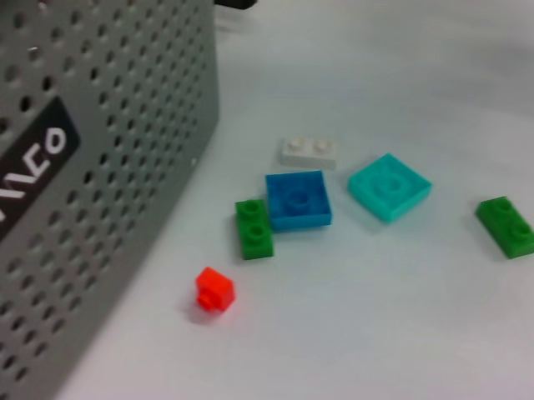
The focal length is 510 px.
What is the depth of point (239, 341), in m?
0.228
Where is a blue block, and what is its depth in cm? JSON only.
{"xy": [298, 199], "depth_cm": 27.1}
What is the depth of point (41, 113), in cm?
15.3
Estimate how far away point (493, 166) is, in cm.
29.1
